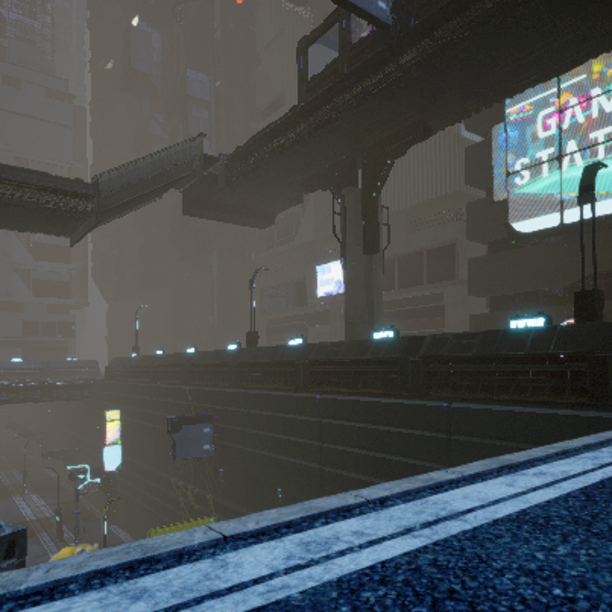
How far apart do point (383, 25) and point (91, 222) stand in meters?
14.9

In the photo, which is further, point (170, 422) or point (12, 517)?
point (12, 517)

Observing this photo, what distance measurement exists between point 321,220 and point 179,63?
41790mm

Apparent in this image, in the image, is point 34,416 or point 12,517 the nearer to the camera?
point 12,517

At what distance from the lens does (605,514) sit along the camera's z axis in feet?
10.7

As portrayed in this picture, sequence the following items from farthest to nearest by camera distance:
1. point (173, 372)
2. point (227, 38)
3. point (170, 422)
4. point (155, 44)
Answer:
point (155, 44), point (227, 38), point (173, 372), point (170, 422)

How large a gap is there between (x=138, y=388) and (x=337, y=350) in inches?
839

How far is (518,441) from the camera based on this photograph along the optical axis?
12.7m

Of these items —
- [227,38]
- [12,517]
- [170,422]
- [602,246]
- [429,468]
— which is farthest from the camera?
[227,38]

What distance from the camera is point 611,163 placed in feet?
69.9

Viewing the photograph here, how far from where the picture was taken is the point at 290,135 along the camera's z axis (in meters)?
23.0

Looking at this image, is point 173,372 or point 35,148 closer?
point 173,372

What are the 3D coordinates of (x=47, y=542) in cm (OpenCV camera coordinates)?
(-1958, 1802, 3468)

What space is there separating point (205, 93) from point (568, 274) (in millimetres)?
50944

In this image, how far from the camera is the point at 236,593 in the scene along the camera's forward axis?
216cm

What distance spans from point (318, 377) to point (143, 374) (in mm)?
20835

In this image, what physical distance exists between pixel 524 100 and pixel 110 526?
4107 cm

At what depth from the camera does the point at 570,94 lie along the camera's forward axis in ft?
75.3

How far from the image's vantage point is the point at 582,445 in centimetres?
587

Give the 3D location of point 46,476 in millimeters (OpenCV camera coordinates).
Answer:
(-31969, 21079, 57162)

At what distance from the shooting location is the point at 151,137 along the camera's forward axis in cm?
6924

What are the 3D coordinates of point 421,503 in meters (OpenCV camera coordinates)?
(0.89, 1.54, 3.64)

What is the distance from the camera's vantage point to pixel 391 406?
16041mm
